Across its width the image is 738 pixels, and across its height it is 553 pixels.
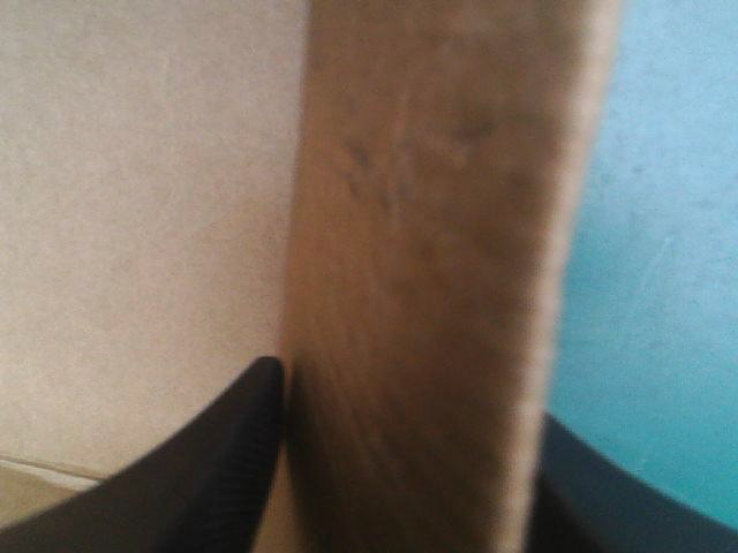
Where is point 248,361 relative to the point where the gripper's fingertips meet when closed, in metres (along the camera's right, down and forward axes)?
(-0.035, 0.000, 0.040)

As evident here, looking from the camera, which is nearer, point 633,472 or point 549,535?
point 549,535

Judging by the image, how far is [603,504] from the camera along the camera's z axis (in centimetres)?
7.0

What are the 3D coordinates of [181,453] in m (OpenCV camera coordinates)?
(-0.026, 0.029, 0.081)

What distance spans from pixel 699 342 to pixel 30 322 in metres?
0.184

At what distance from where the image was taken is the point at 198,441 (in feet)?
0.276

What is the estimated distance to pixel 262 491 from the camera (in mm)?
105

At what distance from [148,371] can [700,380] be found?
15.1 centimetres

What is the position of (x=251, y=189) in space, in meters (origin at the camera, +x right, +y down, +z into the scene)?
(-0.030, -0.016, 0.148)

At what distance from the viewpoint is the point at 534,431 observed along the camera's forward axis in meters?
0.090

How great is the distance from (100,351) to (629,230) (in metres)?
0.149

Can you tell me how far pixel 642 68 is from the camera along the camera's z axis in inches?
4.99

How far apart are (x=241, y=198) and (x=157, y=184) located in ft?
0.075

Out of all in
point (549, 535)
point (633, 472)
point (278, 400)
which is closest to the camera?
point (549, 535)

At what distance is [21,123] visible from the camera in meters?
0.151

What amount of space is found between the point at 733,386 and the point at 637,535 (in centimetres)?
10.3

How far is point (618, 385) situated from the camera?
150 millimetres

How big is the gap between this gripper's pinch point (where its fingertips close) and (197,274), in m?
0.064

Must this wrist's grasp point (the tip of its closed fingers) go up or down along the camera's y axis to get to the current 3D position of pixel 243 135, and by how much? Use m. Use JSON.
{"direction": "up", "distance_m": 0.061}

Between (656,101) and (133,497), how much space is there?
127 mm

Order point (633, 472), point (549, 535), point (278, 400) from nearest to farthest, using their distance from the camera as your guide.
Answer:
point (549, 535) < point (278, 400) < point (633, 472)

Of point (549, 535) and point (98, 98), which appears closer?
point (549, 535)

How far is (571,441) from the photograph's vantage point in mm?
87

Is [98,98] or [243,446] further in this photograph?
[98,98]

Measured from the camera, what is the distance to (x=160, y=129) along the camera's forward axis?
14.6 cm

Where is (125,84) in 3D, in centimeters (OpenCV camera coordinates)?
(-6.1, -4.1, 14.4)

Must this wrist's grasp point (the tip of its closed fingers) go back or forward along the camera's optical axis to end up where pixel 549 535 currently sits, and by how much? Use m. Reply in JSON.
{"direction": "back", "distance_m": 0.050}
